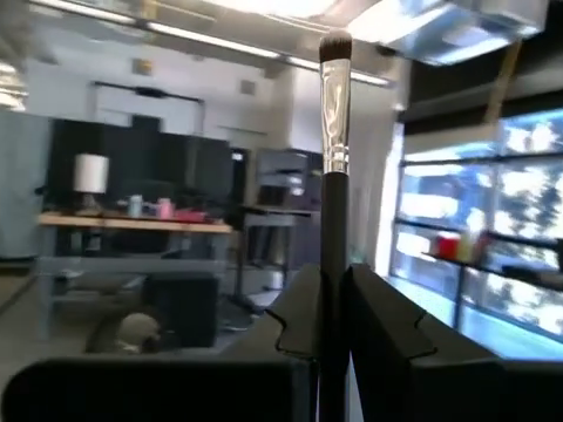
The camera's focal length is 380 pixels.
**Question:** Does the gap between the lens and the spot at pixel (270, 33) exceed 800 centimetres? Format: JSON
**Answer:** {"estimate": false}

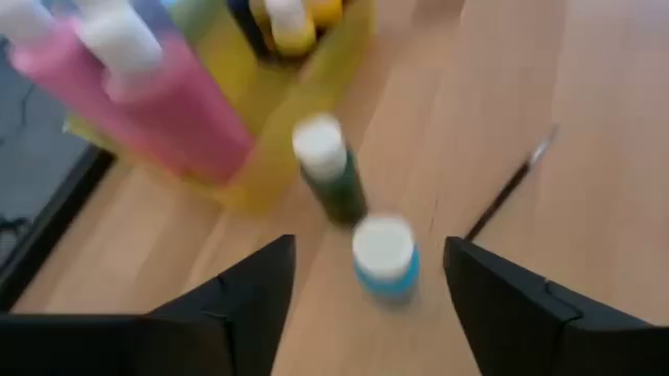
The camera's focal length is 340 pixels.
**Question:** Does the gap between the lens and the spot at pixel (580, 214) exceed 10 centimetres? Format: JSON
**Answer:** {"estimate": true}

